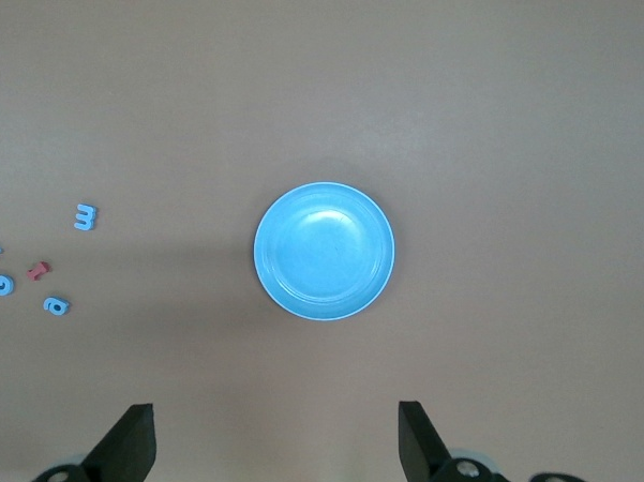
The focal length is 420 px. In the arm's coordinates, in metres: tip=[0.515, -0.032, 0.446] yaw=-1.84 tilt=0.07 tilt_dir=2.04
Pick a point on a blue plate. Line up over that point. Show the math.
Blue plate: at (324, 245)
Where the gripper would land: (308, 250)
Error right in the picture ≈ 0.022 m
Error up in the picture ≈ 0.005 m
Picture right, in the arm's axes = (cos(yaw), sin(yaw)) = (cos(-1.84), sin(-1.84)) = (-0.266, -0.964)
Picture up, in the arm's axes = (-sin(yaw), cos(yaw)) = (0.964, -0.266)
Move = error right × picture right + error up × picture up = 0.022 × (-0.266, -0.964) + 0.005 × (0.964, -0.266) = (-0.001, -0.023) m
Goal = tip + move = (0.515, -0.032) + (-0.001, -0.023) = (0.514, -0.055) m
Distance to move = √((-0.001)² + (-0.023)²) = 0.023 m
Lined up already (within 0.02 m)? 0.023 ≥ 0.02, so no
